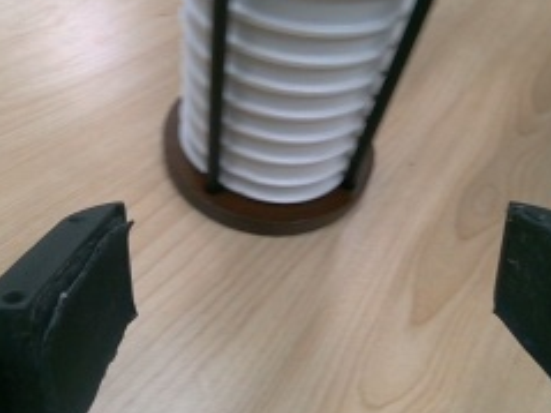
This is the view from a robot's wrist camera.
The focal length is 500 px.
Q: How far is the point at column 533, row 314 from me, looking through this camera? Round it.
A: 4 in from the camera.
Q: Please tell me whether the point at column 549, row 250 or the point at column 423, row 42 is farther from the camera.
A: The point at column 423, row 42 is the farther one.
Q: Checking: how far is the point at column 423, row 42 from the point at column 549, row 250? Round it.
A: That's roughly 11 in.
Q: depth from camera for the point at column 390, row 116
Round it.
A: Somewhere near 11 in.
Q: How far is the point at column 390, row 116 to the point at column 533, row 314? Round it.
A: My estimate is 8 in.
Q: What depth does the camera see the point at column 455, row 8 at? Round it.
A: The point at column 455, row 8 sits about 15 in away.
